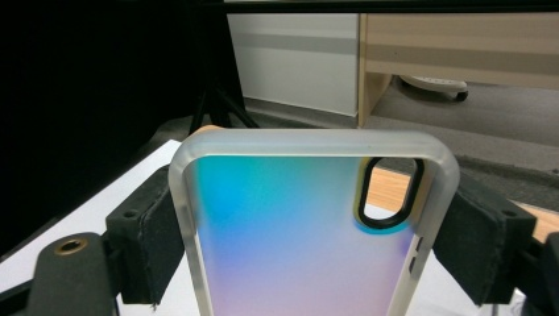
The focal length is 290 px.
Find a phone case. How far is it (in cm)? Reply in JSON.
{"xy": [290, 256], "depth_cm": 8.4}
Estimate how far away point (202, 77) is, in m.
1.52
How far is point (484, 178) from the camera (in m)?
1.21
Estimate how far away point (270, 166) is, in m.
0.07
